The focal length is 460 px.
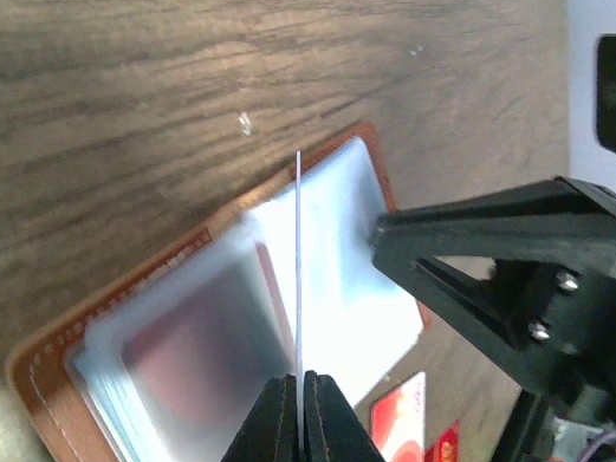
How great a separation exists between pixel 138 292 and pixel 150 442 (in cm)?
4.1

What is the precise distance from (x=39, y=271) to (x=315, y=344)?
0.10 meters

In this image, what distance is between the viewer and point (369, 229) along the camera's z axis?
0.633ft

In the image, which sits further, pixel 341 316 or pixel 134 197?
pixel 341 316

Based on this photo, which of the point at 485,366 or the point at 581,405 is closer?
the point at 581,405

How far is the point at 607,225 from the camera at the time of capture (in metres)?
0.15

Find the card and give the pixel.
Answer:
(299, 254)

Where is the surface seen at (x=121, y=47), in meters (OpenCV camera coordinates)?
(-0.046, -0.045, 0.112)

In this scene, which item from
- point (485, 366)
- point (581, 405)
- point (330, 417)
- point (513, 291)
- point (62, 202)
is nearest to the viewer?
point (330, 417)

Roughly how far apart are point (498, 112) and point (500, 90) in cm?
1.6

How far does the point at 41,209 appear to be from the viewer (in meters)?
0.10

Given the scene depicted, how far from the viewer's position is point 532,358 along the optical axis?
16.5cm

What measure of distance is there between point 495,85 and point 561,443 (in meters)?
0.40

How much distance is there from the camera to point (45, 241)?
0.330 feet

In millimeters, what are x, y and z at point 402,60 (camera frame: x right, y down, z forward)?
(44, -80, 218)

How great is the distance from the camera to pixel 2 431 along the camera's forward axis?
96 millimetres

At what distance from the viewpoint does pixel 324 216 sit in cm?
17.0

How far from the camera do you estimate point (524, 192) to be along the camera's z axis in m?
0.18
